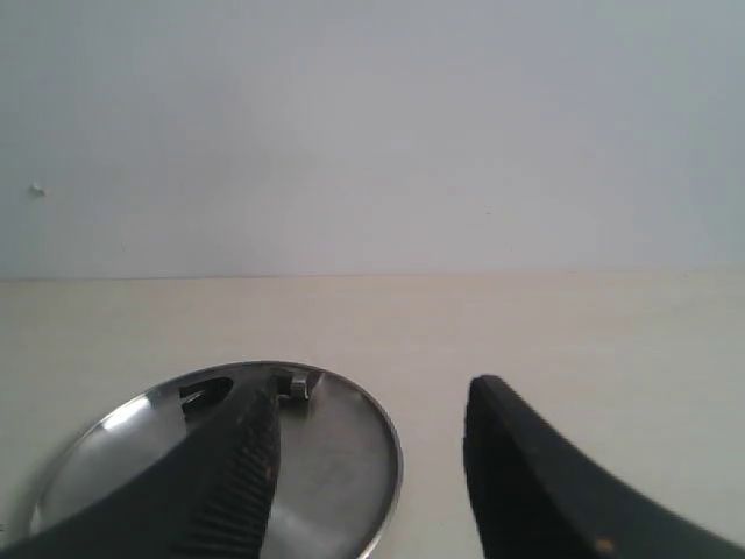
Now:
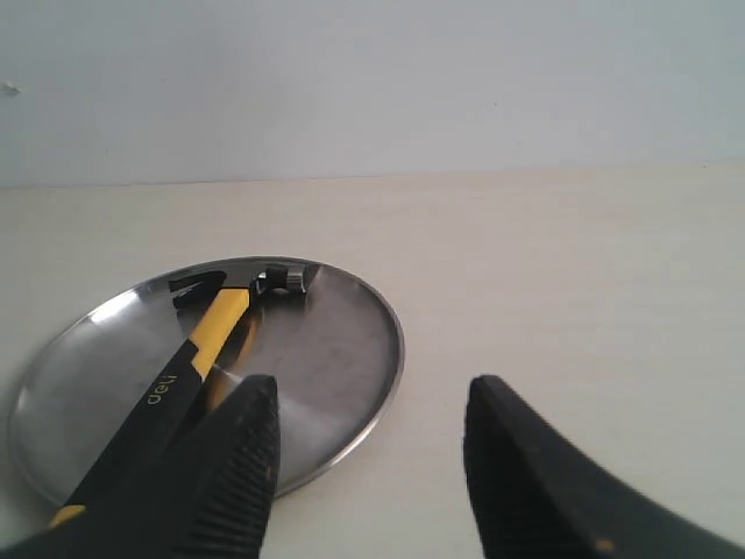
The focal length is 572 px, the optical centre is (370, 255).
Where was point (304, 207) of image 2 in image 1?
[306, 307]
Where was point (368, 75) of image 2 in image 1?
[369, 185]
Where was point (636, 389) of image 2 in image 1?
hidden
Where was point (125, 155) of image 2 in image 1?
[137, 253]
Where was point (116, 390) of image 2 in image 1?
hidden
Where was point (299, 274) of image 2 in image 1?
[303, 381]
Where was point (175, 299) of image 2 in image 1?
[183, 405]
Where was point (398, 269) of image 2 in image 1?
[396, 375]
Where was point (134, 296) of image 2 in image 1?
[145, 401]
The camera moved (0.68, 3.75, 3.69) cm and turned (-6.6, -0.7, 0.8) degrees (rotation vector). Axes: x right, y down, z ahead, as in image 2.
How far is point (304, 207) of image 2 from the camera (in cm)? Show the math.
In image 1: (306, 307)
Lens distortion: small
Corrected for the turn = (306, 307) rotated by (6.6, 0.7, -0.8) degrees = (314, 242)
Disparity in y = 242 - 207 = 35 px
Pixels from centre = 242 - 255 = -13 px
Depth = (focal length * move down - pixels from centre * move ahead) / disparity = (572 * 3.75 - (-13) * 3.69) / 35 = (2145 - (-47.97)) / 35 = 2192.97 / 35 = 62.7 cm
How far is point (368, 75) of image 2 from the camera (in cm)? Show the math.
In image 1: (369, 185)
Lens distortion: small
Corrected for the turn = (369, 185) rotated by (6.6, 0.7, -0.8) degrees = (375, 117)
Disparity in y = 117 - 75 = 42 px
Pixels from centre = 117 - 255 = -138 px
Depth = (focal length * move down - pixels from centre * move ahead) / disparity = (572 * 3.75 - (-138) * 3.69) / 42 = (2145 - (-509.22)) / 42 = 2654.22 / 42 = 63.2 cm
